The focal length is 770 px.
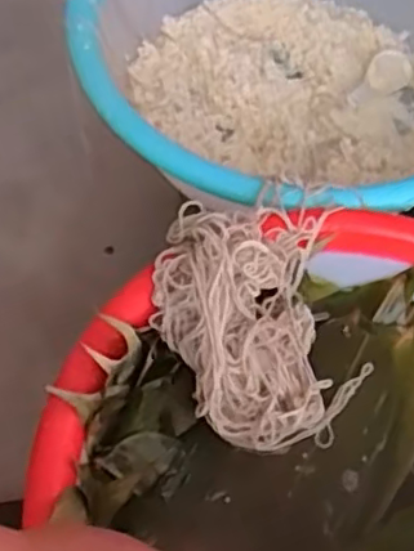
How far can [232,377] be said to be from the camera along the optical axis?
1.456ft

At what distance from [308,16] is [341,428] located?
1.354ft

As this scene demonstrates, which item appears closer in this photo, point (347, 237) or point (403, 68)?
point (347, 237)

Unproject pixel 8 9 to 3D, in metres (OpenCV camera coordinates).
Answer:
(-0.267, -0.358, 1.088)

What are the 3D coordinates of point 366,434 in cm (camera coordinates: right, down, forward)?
(10.3, 10.3, 48.5)

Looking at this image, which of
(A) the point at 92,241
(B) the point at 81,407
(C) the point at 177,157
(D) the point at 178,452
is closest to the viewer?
(B) the point at 81,407

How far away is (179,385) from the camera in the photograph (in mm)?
493

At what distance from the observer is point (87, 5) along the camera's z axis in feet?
1.959

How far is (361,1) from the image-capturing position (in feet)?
2.430

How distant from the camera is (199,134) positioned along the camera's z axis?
2.112 ft

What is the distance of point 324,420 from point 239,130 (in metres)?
0.291

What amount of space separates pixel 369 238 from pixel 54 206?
1.715 feet

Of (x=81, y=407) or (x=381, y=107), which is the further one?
(x=381, y=107)

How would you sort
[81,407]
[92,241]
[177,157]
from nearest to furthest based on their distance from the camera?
1. [81,407]
2. [177,157]
3. [92,241]

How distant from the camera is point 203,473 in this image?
467 mm

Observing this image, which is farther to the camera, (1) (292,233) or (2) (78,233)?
(2) (78,233)

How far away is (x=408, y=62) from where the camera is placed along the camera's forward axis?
0.713 meters

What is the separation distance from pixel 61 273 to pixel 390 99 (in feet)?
1.383

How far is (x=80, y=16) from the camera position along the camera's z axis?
1.906 feet

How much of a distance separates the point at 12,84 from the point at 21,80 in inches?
0.53

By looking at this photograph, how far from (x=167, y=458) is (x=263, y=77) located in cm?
36.2

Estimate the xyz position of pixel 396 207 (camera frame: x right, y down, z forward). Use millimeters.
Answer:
(127, -45, 507)

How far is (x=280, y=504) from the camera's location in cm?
46.1
